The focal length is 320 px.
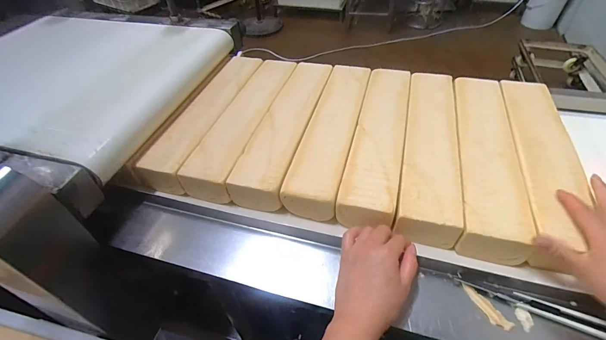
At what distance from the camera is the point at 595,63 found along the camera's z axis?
203.7 cm

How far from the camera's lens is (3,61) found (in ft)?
2.021

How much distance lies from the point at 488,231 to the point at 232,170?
34.2 centimetres

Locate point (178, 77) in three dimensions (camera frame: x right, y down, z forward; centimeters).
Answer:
(-25.0, -18.6, 63.3)

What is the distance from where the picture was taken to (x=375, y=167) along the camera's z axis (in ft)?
1.466

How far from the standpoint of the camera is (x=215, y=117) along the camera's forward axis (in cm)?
56.7

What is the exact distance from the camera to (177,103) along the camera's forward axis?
596mm

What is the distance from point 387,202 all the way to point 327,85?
0.291 meters

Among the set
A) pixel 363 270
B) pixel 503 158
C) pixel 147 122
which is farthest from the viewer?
pixel 147 122

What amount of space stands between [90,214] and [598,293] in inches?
23.55

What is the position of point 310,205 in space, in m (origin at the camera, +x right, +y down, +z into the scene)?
(0.010, 0.049, 0.431)

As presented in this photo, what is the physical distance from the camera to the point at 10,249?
338 mm

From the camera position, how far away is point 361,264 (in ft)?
1.145

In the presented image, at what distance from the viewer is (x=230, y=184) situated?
17.61 inches

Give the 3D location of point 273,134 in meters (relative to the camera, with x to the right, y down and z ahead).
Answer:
(-0.048, -0.058, 0.515)

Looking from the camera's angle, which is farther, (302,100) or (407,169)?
(302,100)

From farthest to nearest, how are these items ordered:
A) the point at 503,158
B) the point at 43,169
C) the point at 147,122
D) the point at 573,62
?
1. the point at 573,62
2. the point at 147,122
3. the point at 503,158
4. the point at 43,169

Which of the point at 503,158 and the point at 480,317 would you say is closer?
the point at 480,317

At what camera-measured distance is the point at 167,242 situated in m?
0.442

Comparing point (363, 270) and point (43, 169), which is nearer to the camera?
point (363, 270)

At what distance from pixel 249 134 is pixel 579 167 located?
1.564 feet

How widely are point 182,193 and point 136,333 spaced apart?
25.2cm

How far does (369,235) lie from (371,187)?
0.068 meters
